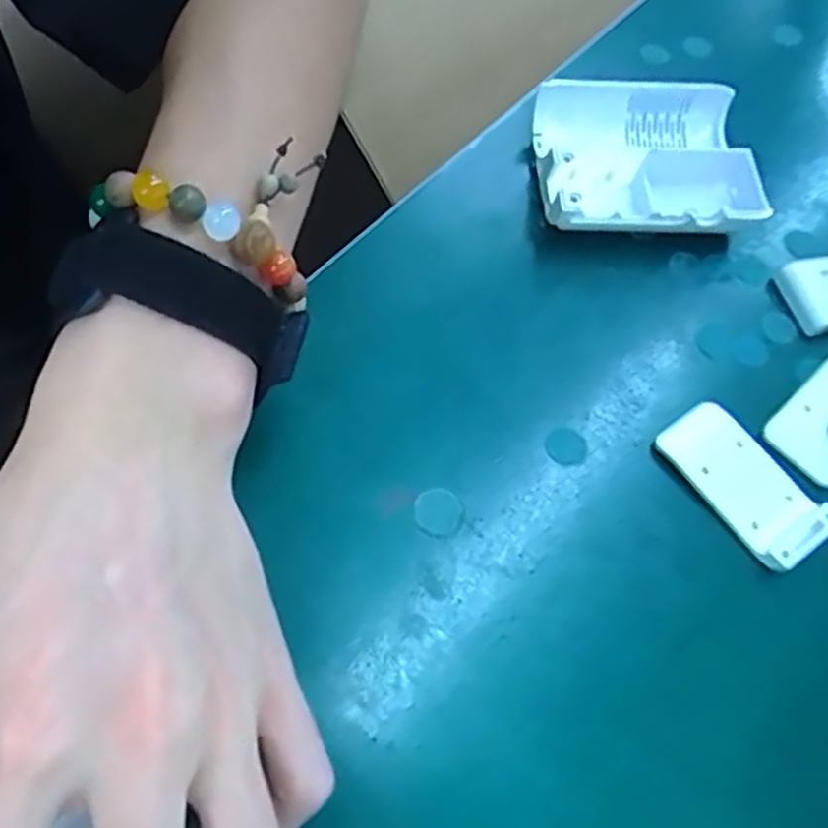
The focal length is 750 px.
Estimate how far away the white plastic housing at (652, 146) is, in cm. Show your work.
Opposite edges: (534, 155), (754, 156)
Actual size ≈ 8.7 cm
Size in the image = √((754 − 534)² + (156 − 155)²) = 220 px
Depth = focal length × actual size / size in the image = 750 × 8.7 / 220 = 29.7 cm
